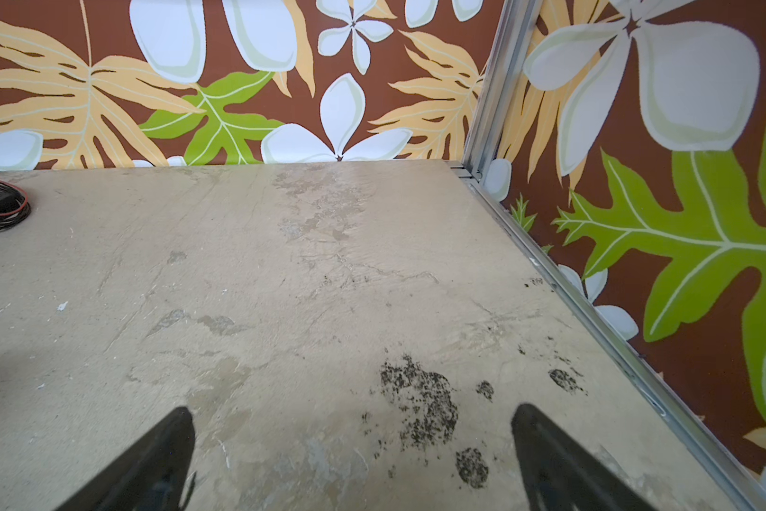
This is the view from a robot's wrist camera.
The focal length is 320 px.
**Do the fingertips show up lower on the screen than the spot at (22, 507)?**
No.

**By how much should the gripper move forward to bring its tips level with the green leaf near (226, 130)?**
41 centimetres in the pointing direction.

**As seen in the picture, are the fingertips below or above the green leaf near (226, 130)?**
The fingertips appear below the green leaf near (226, 130) in the picture.

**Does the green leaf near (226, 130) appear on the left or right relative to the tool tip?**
That's left.

